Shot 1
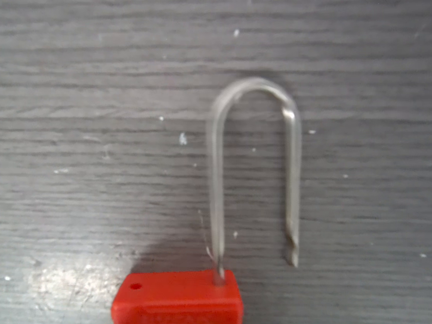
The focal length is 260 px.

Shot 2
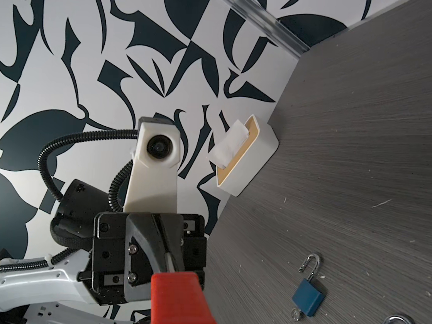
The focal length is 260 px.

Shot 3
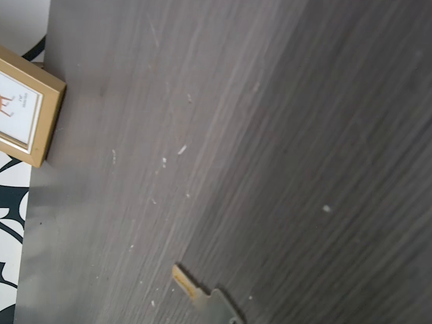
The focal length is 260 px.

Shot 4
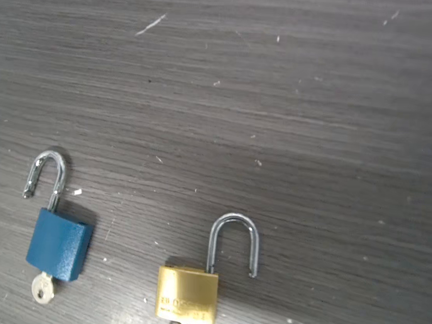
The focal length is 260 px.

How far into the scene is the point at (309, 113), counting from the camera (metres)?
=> 0.161
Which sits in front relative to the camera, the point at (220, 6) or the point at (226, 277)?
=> point at (226, 277)
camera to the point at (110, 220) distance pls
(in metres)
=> 0.160
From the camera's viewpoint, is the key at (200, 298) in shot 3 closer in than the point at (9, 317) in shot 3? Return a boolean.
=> True
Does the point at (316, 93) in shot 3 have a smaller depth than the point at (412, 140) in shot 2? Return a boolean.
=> True
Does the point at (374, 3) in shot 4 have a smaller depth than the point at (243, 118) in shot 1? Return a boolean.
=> False
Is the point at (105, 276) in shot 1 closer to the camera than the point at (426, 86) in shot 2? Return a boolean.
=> True
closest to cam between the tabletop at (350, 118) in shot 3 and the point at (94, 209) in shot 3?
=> tabletop at (350, 118) in shot 3
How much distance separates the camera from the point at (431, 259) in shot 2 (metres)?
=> 0.281
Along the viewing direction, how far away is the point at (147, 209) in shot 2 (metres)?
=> 0.220
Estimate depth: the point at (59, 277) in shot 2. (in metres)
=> 0.316
